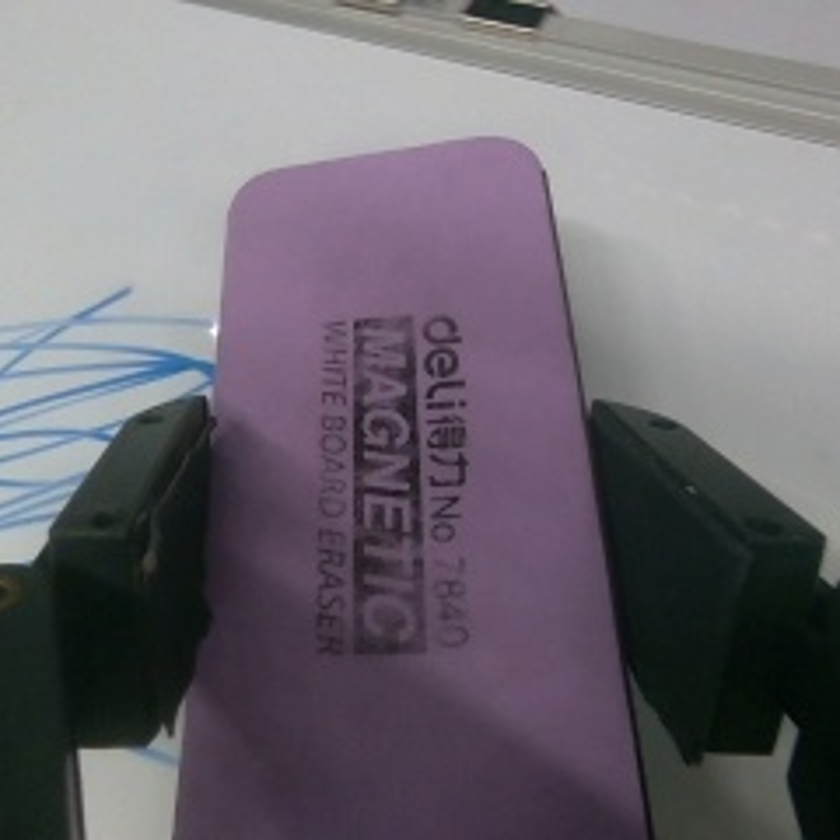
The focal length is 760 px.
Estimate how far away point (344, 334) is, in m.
0.092
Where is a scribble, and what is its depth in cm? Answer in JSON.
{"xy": [40, 383], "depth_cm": 15.2}
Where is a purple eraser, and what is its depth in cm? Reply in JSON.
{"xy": [411, 708], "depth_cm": 7.5}
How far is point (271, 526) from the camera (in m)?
0.085
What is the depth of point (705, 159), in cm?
14.2
